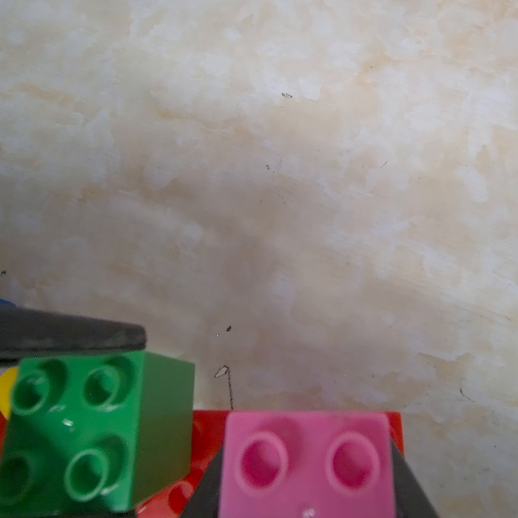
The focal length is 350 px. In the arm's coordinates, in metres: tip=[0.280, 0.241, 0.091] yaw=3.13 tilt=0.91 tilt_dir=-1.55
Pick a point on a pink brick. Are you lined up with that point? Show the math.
Pink brick: at (307, 482)
Spot straight below the gripper: (310, 452)
Offset right in the image ≈ 0.000 m
Offset up in the image ≈ -0.003 m
Image right, in the arm's axes = (cos(yaw), sin(yaw)) = (cos(3.13), sin(3.13)) = (-1.000, 0.012)
Image up, in the arm's axes = (-sin(yaw), cos(yaw)) = (-0.012, -1.000)
Move = offset right × image right + offset up × image up = 0.000 × (-1.000, 0.012) + (-0.003) × (-0.012, -1.000) = (0.000, 0.003) m
Goal = tip + move = (0.280, 0.241) + (0.000, 0.003) = (0.280, 0.244) m
Length of the move = √(0.000² + 0.003²) = 0.003 m
Lined up (within 0.02 m)? 0.003 < 0.02, so yes
